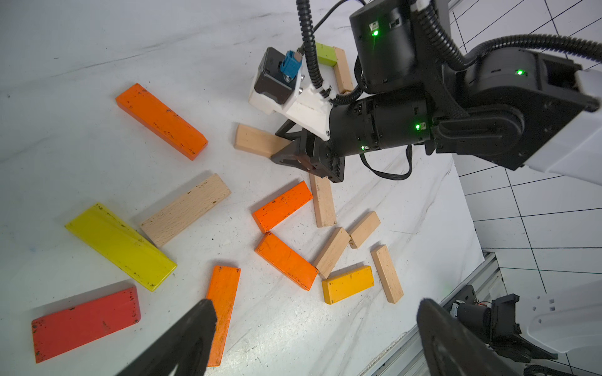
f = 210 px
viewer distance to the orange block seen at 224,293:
23 centimetres
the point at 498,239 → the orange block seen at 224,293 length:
76 centimetres
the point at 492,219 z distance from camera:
63 centimetres
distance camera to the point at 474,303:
50 centimetres
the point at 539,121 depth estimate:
15 centimetres
